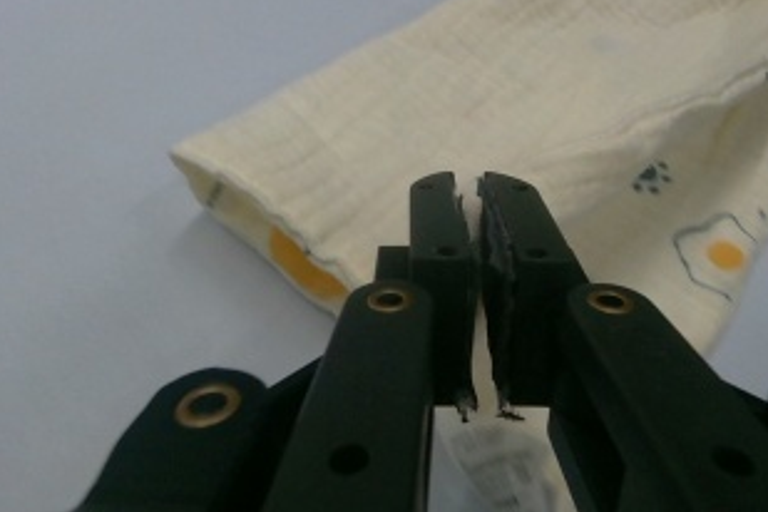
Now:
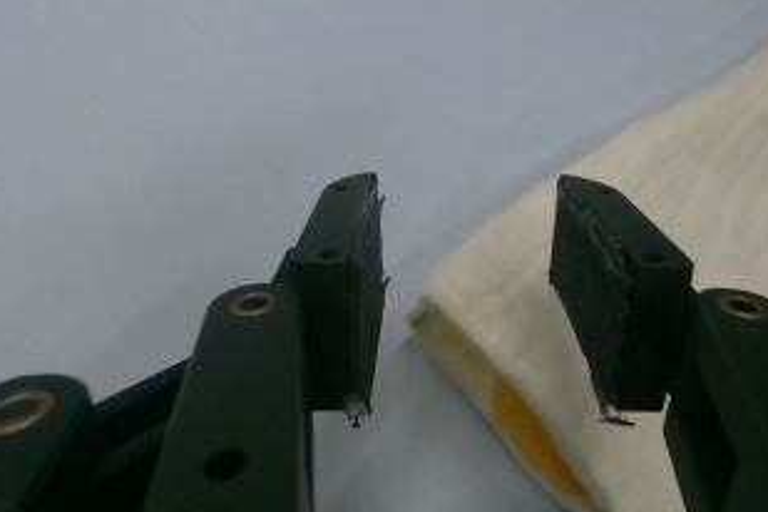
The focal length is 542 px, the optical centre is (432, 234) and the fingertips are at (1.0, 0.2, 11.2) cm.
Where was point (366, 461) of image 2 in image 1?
[172, 307]
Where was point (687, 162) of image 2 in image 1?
[415, 51]
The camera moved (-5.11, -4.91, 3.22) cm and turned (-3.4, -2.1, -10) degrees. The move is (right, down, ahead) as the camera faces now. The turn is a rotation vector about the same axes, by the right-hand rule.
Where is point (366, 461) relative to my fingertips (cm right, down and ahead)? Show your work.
Same point in image 1: (172, 307)
Lens distortion: small
Without the rotation = (172, 307) rotated by (3.4, 2.1, 10) degrees = (191, 230)
Shift in y = 230 - 461 = -231 px
Pixels from centre = 230 - 234 = -4 px
Depth = (focal length * move down - pixels from centre * move ahead) / shift = (542 * (-4.91) - (-4) * 3.22) / (-231) = (-2661.22 - (-12.88)) / (-231) = -2648.34 / (-231) = 11.5 cm
Right of the camera = (x - centre x) * depth / focal length = (366 - 432) * 11.5 / 542 = -1.4 cm
Down from the camera = (y - centre y) * depth / focal length = (461 - 234) * 11.5 / 542 = 4.8 cm
From the fingertips = (right, down, depth) - fingertips = (-1.4, 4.8, 11.5) - (1.0, 0.2, 11.2) = (-2.4, 4.6, 0.3) cm
Between the fingers? no
